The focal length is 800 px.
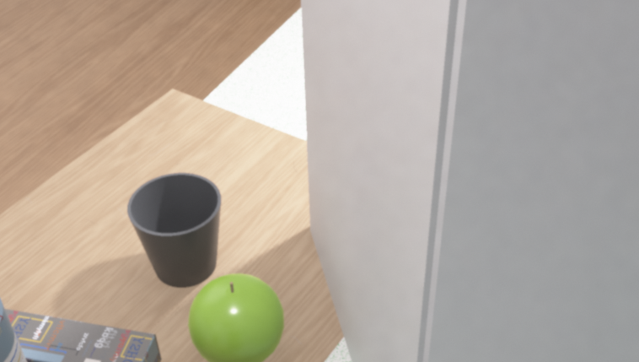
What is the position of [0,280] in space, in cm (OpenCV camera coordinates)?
(-29.8, 9.3, 74.9)

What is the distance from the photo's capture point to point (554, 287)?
1.381ft

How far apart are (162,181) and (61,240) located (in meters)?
0.134

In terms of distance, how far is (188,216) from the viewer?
76.1 centimetres

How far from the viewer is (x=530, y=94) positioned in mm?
333

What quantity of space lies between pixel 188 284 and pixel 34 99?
1725 millimetres

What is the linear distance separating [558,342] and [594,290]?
4.2 cm

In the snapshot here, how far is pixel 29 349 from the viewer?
64.4 cm

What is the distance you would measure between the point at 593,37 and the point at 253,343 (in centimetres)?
39.1

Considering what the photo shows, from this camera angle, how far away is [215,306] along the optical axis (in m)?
0.629

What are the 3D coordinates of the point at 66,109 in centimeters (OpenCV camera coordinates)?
(-70.8, -20.0, 223.9)

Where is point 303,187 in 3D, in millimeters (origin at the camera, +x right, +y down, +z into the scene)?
(-16, 7, 840)

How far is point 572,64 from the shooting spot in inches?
12.91

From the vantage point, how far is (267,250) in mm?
772

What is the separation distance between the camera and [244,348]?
626 millimetres

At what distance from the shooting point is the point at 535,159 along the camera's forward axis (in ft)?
1.174

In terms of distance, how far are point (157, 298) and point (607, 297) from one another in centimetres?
42.2
